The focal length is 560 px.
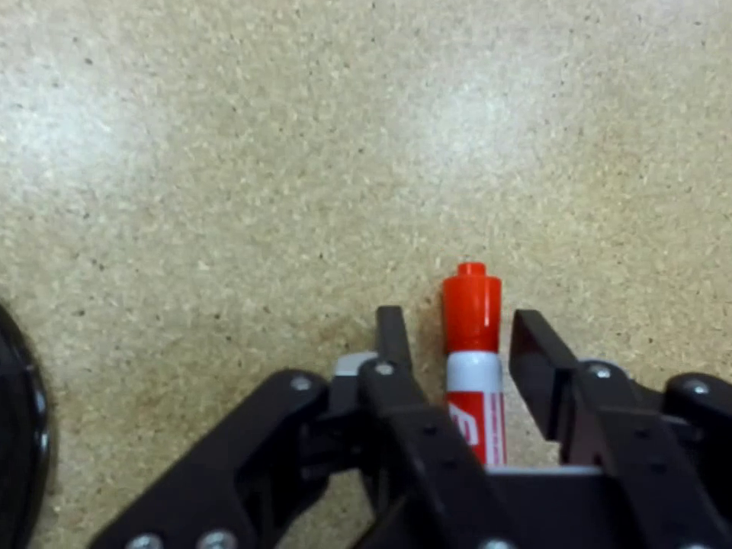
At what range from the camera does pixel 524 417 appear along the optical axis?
185 mm

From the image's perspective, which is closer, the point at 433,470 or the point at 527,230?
the point at 433,470

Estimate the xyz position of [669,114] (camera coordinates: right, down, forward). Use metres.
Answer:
(0.127, -0.067, 0.236)

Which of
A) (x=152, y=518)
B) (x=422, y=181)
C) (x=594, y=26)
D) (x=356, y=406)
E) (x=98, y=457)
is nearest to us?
(x=152, y=518)

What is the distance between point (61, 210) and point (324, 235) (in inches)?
2.97

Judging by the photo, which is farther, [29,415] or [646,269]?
[646,269]

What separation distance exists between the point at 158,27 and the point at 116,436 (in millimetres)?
124

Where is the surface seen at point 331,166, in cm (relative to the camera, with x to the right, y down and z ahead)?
(-1.1, -3.5, 18.4)

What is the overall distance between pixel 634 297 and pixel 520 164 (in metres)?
0.066

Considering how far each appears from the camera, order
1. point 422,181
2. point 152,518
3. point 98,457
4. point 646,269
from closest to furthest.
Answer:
1. point 152,518
2. point 98,457
3. point 422,181
4. point 646,269

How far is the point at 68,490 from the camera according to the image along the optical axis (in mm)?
142

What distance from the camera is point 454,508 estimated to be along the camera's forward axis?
76 millimetres

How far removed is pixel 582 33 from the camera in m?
0.231

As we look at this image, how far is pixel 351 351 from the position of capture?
6.78 inches

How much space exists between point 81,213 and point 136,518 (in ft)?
0.338

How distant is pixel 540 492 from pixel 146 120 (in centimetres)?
14.8

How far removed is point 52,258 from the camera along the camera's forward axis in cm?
15.3

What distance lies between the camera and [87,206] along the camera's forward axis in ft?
0.520

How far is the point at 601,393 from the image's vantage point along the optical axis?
118 mm

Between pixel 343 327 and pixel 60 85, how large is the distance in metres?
0.110

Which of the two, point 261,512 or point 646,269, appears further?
point 646,269

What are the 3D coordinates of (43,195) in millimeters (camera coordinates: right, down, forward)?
(-90, -22, 156)

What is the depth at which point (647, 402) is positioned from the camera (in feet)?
0.400
